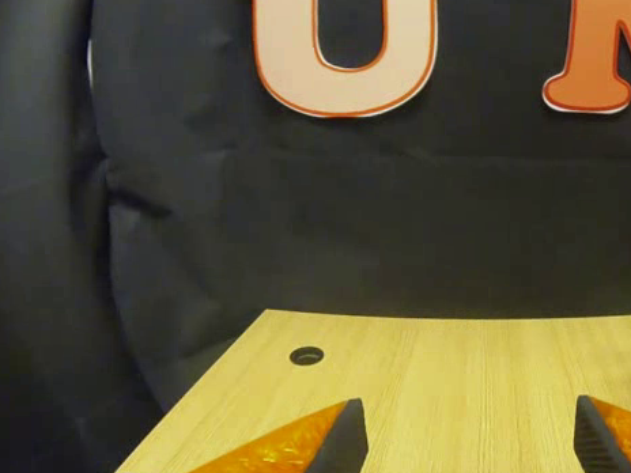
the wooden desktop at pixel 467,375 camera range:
22 inches.
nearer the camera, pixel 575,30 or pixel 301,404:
Pixel 575,30.
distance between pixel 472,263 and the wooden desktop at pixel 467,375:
8 inches.
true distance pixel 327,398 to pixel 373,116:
17 inches.
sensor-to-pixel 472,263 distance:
24 inches.
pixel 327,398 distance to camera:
22 inches.
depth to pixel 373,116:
22 inches.
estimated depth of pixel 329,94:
22 inches.
